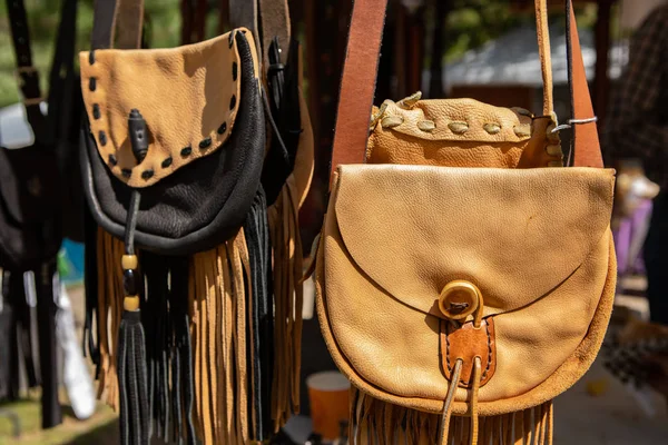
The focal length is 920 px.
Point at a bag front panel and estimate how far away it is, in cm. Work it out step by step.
Pixel: (406, 302)
Edge pixels: (320, 297), (611, 275)
Span in the image = √((611 − 320)² + (297 − 275)²) = 292 px
Real span ≈ 21.5 cm
Distance from the camera = focal length × real span ÷ span in the image = 920 × 21.5 ÷ 292 = 67.7 cm
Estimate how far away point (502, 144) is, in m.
0.700
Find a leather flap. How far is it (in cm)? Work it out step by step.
Pixel: (471, 229)
Edge pixels: (340, 229), (607, 225)
Span in the image = √((607 − 340)² + (229 − 225)²) = 267 px
Real span ≈ 19.5 cm
Distance from the camera = focal length × real span ÷ span in the image = 920 × 19.5 ÷ 267 = 67.2 cm
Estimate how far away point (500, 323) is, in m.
0.681
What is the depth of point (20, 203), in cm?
98.0
